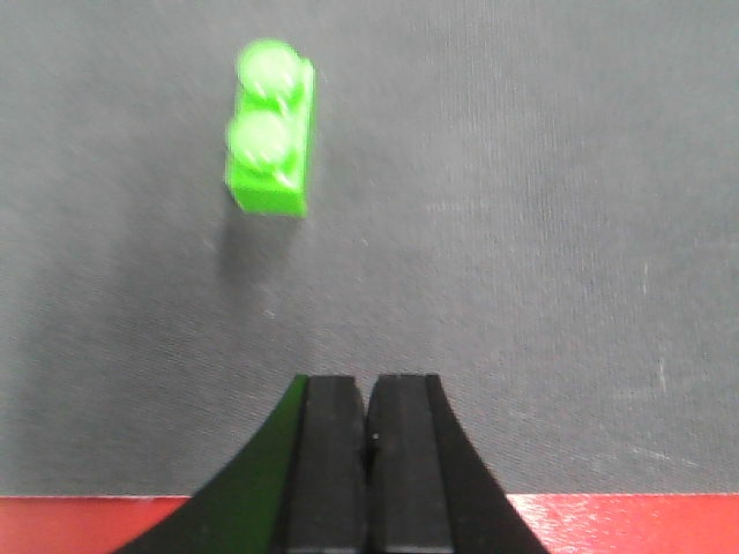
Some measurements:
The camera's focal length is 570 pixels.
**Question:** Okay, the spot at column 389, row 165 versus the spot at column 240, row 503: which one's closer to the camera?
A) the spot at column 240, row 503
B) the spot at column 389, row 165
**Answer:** A

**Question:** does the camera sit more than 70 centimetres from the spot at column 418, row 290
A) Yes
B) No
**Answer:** B

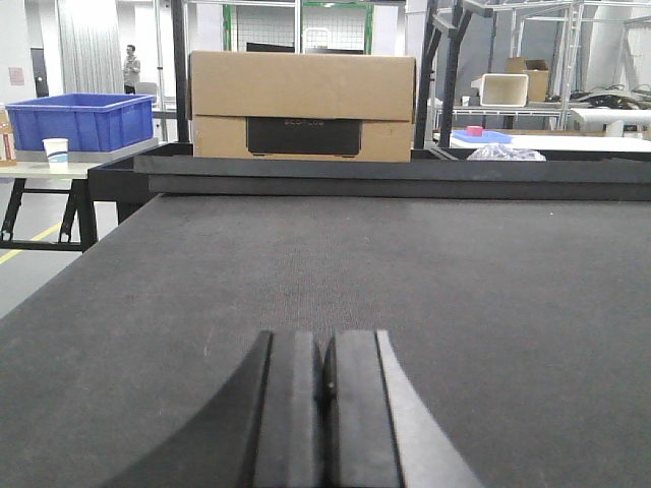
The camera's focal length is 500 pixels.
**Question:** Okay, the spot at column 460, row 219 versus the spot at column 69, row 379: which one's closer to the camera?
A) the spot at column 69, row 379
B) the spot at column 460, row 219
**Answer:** A

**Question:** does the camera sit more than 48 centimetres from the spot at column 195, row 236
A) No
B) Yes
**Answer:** B

